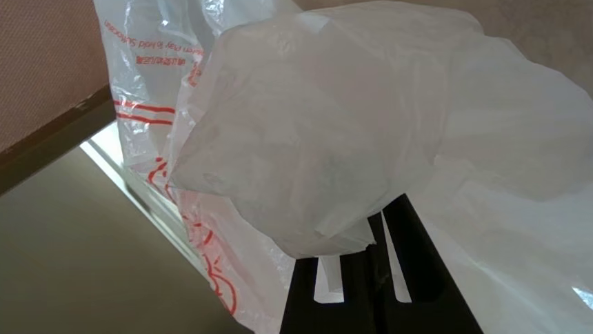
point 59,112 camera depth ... 288 mm
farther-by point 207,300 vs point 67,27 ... 643 mm
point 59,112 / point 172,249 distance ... 694 mm
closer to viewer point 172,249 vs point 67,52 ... point 67,52
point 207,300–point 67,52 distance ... 724 mm
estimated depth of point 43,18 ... 255 mm
